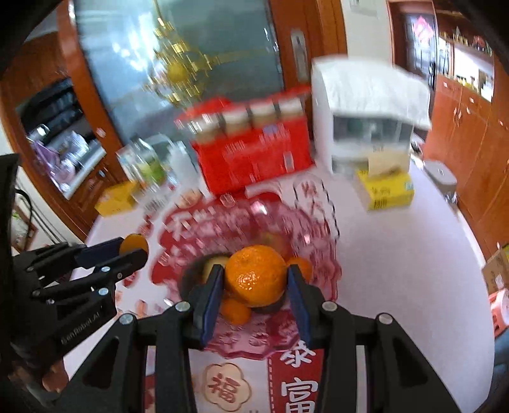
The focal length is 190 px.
1. To bring the mandarin seen at <255, 271> over to the yellow tissue box seen at <393, 190>, does the robot need to move it down or up in the image?
Up.
2. To reach the mandarin seen at <255, 271>, which is stationary, would the yellow tissue box seen at <393, 190> move closer to the camera or farther from the camera?
Closer.
3. Is the width of the mandarin seen at <255, 271> under 3 inches? (Y/N)
Y.
4. Getting the yellow tissue box seen at <393, 190> to the mandarin seen at <255, 271> means moving it which way on screen, right or left?
Left.
